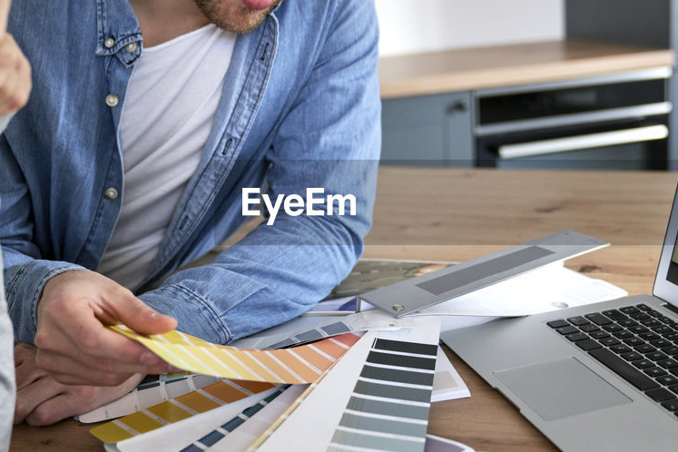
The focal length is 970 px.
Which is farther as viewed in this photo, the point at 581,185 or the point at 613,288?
the point at 581,185

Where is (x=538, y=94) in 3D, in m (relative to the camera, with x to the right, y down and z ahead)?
(0.64, -0.42, 3.05)

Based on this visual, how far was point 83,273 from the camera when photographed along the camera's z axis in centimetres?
102

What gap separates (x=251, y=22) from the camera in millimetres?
1412

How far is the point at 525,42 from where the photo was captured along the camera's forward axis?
11.6 feet

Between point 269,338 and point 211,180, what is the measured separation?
1.35ft

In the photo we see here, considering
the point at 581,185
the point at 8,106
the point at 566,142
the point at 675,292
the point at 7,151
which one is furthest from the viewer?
the point at 566,142

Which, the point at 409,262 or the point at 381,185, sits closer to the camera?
the point at 409,262

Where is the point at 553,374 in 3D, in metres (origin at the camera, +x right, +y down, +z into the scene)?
(0.21, 0.15, 0.94)

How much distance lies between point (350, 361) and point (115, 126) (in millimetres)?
596

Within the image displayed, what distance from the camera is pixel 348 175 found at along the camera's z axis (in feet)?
4.69

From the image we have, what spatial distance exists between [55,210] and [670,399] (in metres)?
0.90

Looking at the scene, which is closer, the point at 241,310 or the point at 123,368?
the point at 123,368

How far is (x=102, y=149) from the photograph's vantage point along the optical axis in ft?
4.54

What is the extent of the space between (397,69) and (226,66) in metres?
1.64

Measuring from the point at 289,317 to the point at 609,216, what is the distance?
1.99 feet

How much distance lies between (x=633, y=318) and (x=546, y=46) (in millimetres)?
2502

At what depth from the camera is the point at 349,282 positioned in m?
1.31

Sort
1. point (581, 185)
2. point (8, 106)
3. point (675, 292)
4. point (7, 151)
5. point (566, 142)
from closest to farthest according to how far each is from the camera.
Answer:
point (8, 106) → point (675, 292) → point (7, 151) → point (581, 185) → point (566, 142)

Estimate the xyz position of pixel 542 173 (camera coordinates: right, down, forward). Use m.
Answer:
(0.39, -0.10, 1.85)

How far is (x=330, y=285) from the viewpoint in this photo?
4.11 ft

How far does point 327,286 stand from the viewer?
1.25 meters

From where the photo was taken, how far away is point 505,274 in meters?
1.12
